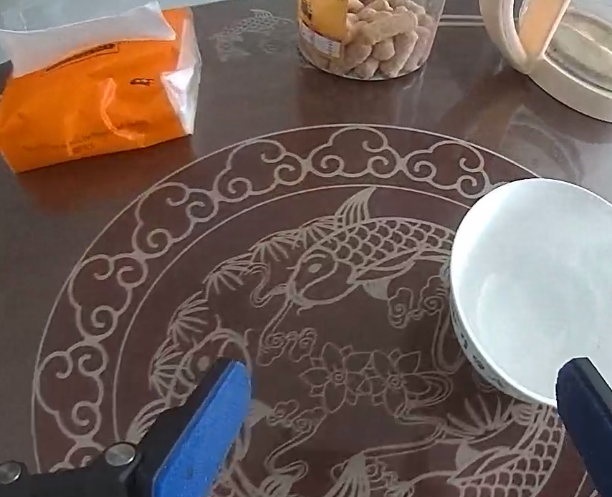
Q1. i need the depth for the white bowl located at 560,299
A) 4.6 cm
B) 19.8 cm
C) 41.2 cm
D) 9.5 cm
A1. B

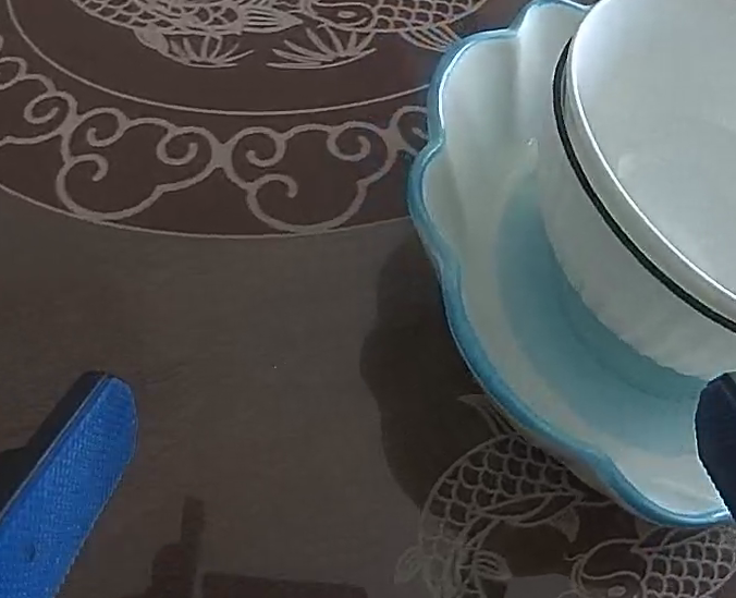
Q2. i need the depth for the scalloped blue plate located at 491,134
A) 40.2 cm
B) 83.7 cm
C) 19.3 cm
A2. C

